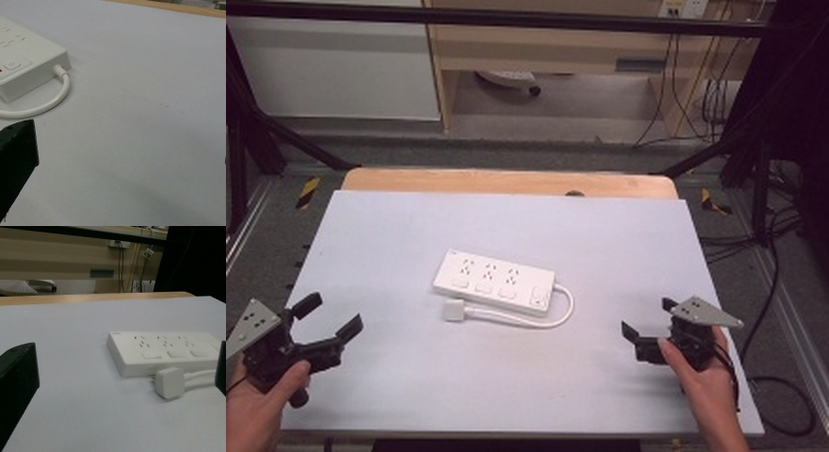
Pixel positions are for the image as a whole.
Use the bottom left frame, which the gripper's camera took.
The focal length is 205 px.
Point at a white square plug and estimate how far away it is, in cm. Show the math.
Pixel: (169, 382)
Edge pixels: (154, 385), (185, 381)
Size in the image = sqrt((185 - 154)^2 + (385 - 381)^2) = 31 px
Actual size: about 4.2 cm
Depth = focal length * actual size / size in the image = 205 * 4.2 / 31 = 27.8 cm
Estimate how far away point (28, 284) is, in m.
1.980
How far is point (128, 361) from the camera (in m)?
0.287
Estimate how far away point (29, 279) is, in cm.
142.5
